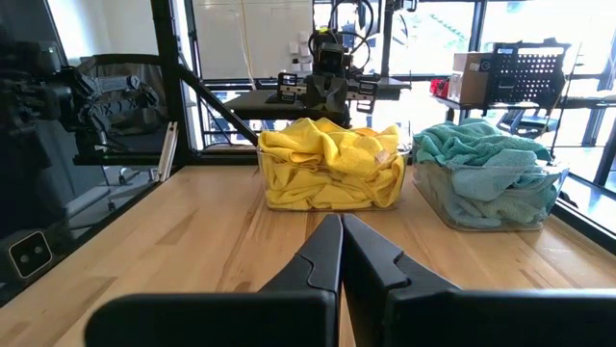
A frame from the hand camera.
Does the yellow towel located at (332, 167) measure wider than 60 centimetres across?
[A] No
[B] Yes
A
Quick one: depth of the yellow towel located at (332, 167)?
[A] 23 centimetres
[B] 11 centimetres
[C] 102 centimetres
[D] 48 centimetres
D
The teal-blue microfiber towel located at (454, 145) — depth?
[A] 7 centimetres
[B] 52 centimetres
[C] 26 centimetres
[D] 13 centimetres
B
